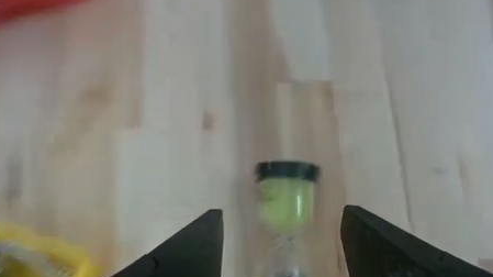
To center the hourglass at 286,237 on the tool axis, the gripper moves 13 mm right and 86 mm down.
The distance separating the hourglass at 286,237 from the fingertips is 153 mm.
